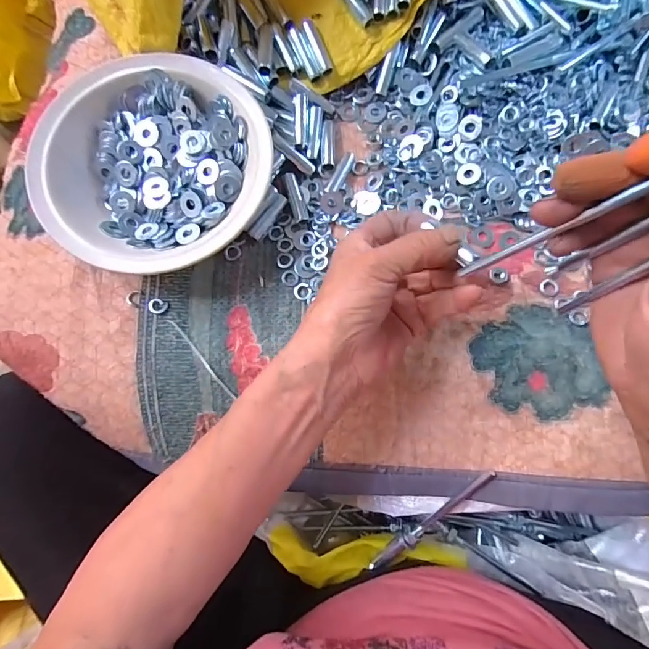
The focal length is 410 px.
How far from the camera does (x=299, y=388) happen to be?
0.779ft

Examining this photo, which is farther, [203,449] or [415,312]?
[415,312]

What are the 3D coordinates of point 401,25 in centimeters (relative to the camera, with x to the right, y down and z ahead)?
(6.2, -23.8, 32.7)

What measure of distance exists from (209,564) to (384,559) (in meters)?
0.170

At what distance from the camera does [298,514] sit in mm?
402

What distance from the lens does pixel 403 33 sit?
1.082 ft

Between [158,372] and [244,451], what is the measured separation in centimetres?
11.7

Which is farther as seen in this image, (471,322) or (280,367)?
(471,322)

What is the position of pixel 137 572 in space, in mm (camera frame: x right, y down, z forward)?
(-106, 140, 231)

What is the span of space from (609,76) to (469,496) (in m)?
0.352

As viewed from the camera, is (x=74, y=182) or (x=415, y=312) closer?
(x=415, y=312)

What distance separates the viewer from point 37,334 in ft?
1.043

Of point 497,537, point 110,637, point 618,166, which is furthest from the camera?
point 497,537

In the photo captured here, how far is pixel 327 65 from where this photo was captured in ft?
1.101

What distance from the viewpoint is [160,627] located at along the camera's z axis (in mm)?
235

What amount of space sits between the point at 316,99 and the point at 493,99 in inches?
5.58

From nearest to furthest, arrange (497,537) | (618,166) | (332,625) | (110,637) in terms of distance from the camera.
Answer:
(618,166) → (110,637) → (332,625) → (497,537)

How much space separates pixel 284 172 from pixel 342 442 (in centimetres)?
22.4

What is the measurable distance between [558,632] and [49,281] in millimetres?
459

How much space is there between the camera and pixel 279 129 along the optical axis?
334 mm

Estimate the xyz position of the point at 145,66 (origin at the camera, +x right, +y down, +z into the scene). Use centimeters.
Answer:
(-13.6, -19.5, 31.0)

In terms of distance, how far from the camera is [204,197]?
305 mm

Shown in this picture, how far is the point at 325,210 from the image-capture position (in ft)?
1.096
